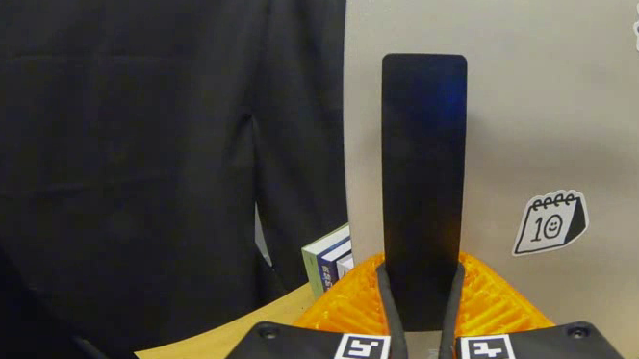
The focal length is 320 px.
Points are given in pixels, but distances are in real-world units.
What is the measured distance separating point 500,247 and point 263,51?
1.03m

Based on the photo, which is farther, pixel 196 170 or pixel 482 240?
pixel 196 170

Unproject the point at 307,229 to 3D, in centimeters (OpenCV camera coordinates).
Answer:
(-4.7, 18.9, 104.5)

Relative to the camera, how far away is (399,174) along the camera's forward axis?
0.400 ft

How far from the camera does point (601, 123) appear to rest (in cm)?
11.8

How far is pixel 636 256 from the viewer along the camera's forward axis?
13.6cm

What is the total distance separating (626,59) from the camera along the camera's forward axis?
10.0 cm

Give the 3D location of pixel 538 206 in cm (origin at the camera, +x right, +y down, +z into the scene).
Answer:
(11.6, 2.2, 14.2)

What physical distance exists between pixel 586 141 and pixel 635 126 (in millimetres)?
41

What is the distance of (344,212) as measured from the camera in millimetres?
949

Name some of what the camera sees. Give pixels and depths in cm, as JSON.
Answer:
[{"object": "black handle", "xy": [424, 170], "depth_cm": 11.9}, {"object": "shoe cabinet door", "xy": [576, 86], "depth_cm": 11.6}]

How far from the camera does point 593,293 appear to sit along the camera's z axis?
15.0 centimetres

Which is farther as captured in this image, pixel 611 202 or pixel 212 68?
pixel 212 68

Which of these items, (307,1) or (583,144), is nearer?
(583,144)

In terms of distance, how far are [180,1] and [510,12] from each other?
0.95m

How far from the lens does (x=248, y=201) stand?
106.4cm

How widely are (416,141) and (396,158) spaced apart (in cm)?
1.1

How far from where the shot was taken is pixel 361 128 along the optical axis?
144mm
